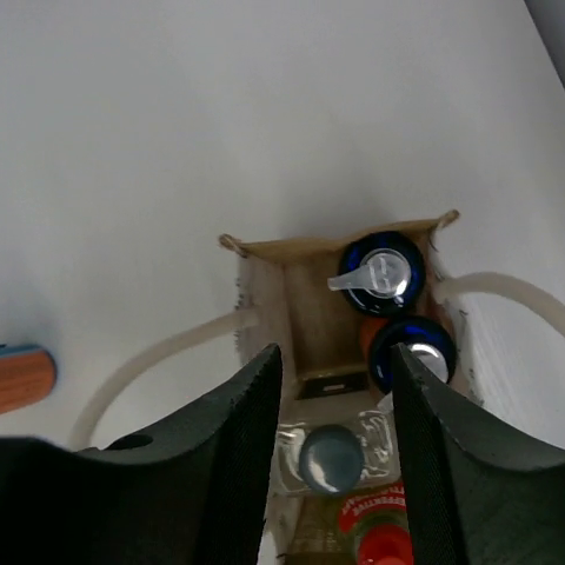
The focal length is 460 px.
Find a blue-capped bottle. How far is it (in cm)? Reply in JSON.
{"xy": [381, 277], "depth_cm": 24.5}
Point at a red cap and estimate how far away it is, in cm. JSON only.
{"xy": [386, 544], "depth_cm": 22.7}
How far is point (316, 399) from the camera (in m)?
0.30
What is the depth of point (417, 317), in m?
0.29
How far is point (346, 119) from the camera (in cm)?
42.4
